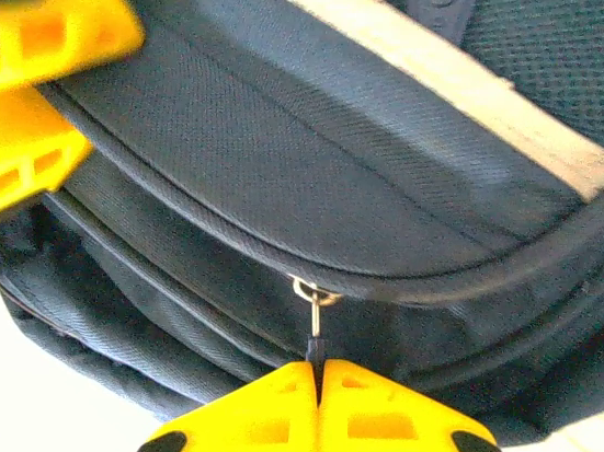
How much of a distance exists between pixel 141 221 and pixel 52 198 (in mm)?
26

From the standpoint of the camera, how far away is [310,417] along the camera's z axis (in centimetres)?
6.8

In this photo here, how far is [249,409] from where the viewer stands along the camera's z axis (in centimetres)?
7.2

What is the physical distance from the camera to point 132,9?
10.1 cm

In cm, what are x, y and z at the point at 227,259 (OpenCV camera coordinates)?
(-2.1, 0.9, 11.9)

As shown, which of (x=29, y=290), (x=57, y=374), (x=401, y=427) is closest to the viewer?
(x=401, y=427)

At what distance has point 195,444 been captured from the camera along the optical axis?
62mm

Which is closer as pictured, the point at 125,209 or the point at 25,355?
the point at 125,209

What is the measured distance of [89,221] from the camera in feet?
0.397

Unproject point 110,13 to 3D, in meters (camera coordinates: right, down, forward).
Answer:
(-0.043, -0.047, 0.095)

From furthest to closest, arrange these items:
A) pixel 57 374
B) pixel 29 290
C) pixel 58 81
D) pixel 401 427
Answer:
pixel 57 374 > pixel 29 290 > pixel 58 81 > pixel 401 427

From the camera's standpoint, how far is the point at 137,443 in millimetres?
234

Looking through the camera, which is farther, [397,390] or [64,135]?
[64,135]

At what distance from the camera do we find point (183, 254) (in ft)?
0.393

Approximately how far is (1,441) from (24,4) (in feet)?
0.898

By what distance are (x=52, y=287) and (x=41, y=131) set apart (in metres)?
0.067

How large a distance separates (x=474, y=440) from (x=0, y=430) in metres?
0.297

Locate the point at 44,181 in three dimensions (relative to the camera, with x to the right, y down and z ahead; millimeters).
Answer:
(-69, -12, 116)

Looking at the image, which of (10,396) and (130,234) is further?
(10,396)

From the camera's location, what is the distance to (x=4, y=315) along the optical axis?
268 mm

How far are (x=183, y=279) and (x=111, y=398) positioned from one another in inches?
6.45

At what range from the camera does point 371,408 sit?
71 millimetres

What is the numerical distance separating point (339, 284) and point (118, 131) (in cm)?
6.1
